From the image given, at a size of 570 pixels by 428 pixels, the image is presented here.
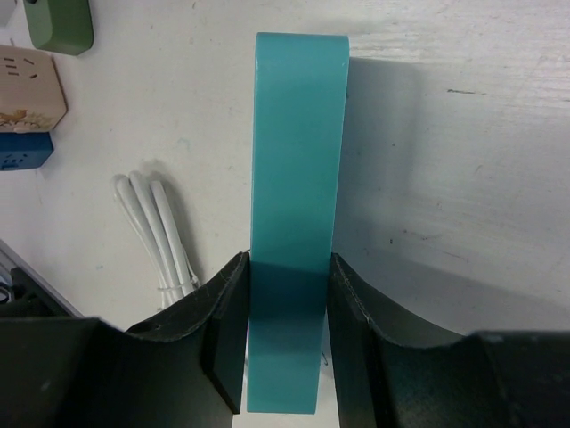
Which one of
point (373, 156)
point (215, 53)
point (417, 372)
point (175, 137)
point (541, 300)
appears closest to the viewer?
point (417, 372)

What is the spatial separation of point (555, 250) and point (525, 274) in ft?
0.043

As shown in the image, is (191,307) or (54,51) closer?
(191,307)

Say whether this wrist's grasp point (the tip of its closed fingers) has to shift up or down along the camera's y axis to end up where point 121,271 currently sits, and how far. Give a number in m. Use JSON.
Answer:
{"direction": "down", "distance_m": 0.030}

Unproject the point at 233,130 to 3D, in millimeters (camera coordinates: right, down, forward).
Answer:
(-34, -51, 202)

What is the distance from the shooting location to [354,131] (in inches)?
6.19

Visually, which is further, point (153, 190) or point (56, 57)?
point (56, 57)

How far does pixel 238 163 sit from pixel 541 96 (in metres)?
0.146

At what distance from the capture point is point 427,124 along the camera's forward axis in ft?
0.452

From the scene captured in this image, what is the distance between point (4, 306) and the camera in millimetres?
427

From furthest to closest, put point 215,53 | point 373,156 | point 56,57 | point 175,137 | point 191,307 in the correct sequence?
point 56,57 > point 175,137 > point 215,53 > point 373,156 > point 191,307

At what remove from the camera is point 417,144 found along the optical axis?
0.466 ft

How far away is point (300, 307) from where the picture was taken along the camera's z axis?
0.137m

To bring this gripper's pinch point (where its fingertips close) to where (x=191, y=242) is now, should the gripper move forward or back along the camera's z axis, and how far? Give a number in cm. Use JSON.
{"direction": "forward", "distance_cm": 9.8}

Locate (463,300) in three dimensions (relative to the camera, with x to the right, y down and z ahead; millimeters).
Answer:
(70, 33, 143)

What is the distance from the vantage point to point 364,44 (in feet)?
0.481

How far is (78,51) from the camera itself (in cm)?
27.9

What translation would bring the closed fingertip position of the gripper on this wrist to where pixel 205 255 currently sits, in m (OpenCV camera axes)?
(-0.058, 0.007, 0.091)

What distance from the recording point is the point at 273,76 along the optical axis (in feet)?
0.361

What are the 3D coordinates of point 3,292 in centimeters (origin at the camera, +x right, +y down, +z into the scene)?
(-39.0, 9.8, 46.7)

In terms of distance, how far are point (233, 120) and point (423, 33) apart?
4.28 inches

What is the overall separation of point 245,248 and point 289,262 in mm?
88

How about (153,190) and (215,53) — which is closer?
(215,53)

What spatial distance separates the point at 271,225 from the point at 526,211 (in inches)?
3.60

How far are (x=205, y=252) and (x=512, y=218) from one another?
182mm

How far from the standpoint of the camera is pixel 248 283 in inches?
5.31

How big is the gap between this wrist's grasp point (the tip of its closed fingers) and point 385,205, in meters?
0.049
